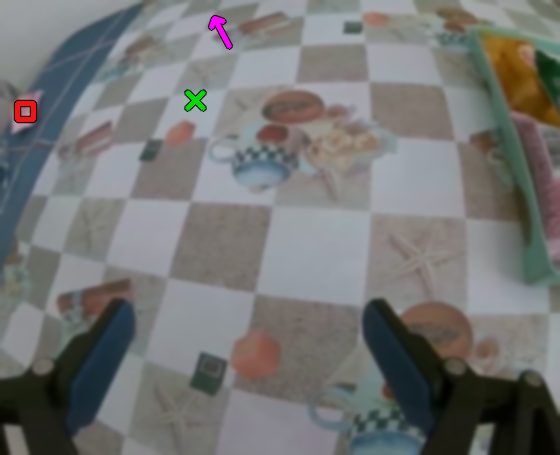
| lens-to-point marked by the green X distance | 283 mm |
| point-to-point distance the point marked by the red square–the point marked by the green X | 344 mm |
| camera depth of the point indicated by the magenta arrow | 352 mm |
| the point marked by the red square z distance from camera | 358 mm |
